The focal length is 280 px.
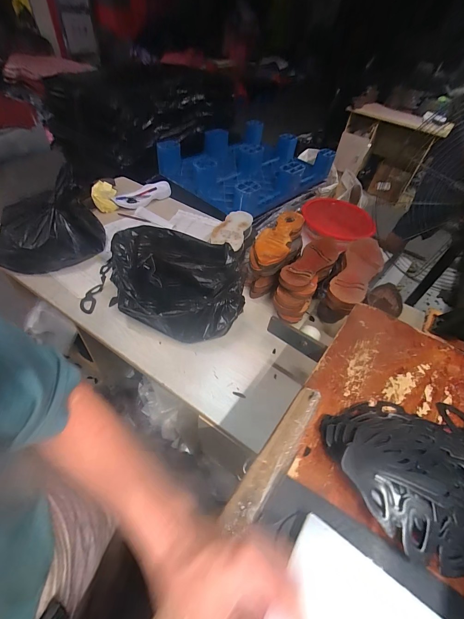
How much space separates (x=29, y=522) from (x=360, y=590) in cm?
36.3

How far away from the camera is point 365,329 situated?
0.563m

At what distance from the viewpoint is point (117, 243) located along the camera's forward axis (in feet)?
2.251

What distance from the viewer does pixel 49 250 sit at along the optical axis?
0.795 meters

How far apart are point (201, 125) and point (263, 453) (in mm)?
1762

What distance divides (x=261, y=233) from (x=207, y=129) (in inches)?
46.03

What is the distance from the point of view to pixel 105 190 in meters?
1.083

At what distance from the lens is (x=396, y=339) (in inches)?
21.62

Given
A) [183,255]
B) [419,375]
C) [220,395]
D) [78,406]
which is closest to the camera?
[78,406]

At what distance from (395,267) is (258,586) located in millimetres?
1641

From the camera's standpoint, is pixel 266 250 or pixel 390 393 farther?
pixel 266 250

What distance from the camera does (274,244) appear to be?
78.7cm

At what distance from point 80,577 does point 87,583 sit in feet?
0.158

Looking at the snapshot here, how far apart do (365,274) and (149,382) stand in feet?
2.948

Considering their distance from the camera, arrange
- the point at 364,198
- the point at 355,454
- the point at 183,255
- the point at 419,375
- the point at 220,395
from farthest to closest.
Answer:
the point at 364,198, the point at 183,255, the point at 220,395, the point at 419,375, the point at 355,454

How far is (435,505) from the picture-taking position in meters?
0.331

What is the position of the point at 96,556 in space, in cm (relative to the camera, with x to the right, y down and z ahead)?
(-23.6, 42.9, 48.3)

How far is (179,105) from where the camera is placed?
4.873ft

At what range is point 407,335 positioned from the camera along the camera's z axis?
1.830 ft

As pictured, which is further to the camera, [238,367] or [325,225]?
[325,225]

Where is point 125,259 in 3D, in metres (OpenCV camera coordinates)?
(-0.265, -0.125, 0.684)

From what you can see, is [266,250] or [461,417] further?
[266,250]

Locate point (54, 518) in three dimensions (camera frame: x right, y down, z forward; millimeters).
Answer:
(-220, 257, 342)
